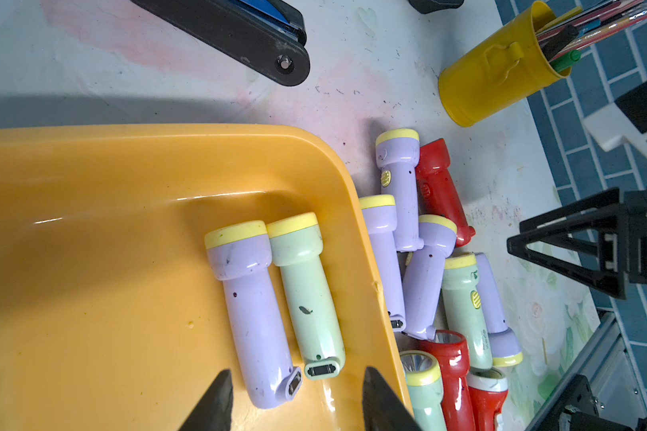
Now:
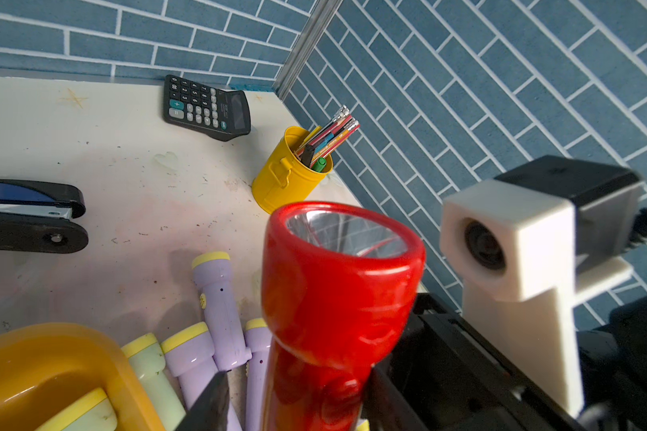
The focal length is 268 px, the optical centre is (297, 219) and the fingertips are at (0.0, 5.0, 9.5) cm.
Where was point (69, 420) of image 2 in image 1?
[299, 226]
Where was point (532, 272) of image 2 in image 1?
out of view
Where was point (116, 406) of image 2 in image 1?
[324, 234]
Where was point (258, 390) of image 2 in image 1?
[423, 280]
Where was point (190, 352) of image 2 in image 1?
[382, 218]
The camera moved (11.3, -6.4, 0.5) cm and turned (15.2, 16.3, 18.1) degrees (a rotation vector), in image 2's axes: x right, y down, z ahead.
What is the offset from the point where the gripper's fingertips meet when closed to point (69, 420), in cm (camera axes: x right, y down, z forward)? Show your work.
Match in image 1: (299, 226)
Lens distortion: small
Corrected for the turn = (299, 226) rotated by (-15.2, -16.3, -18.1) degrees = (234, 312)
Shift in x = 234 - 69 = 165 px
Pixels from centre = 234 - 297 = -63 px
Depth = (focal length * move right - pixels from centre * move ahead) / shift = (268 * 11.3 - (-63) * 0.5) / 165 = (3028.4 - (-31.5)) / 165 = 3059.9 / 165 = 18.5 cm
Right of the camera: about -15.8 cm
Down from the camera: about 13.0 cm
From the fingertips = (right, down, depth) - fingertips = (-15.8, 13.0, 18.5) - (0.0, 5.0, 9.5) = (-15.8, 8.0, 9.0) cm
Between the fingers? no
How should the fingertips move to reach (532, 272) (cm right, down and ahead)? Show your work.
Match in image 1: out of view, so can't triangulate
Depth: about 8.0 cm
Right of the camera = (x - centre x) * depth / focal length = (532 - 297) * 8.0 / 268 = 7.0 cm
Down from the camera = (y - centre y) * depth / focal length = (272 - 219) * 8.0 / 268 = 1.6 cm
From the fingertips = (right, down, depth) - fingertips = (7.0, 1.6, 8.0) - (0.0, 5.0, 9.5) = (7.0, -3.4, -1.5) cm
Between the fingers? no
